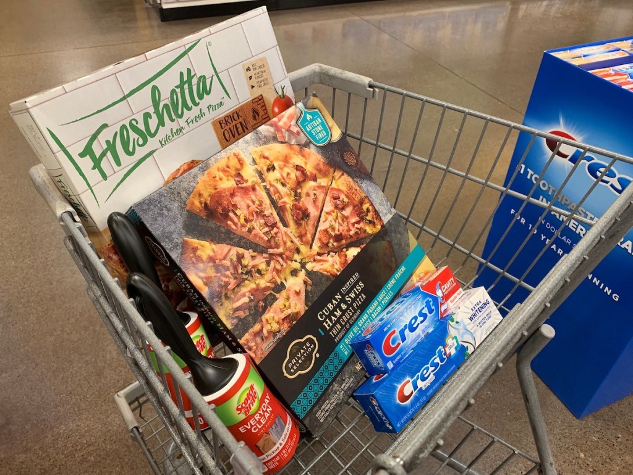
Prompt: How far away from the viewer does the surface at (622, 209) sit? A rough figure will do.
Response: approx. 59 centimeters

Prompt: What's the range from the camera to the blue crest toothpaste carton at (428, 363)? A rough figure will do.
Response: approx. 65 centimeters

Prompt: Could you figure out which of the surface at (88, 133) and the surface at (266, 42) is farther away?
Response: the surface at (266, 42)

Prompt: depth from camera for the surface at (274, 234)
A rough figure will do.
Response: approx. 68 centimeters

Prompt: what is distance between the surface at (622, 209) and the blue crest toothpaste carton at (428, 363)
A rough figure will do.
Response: approx. 22 centimeters

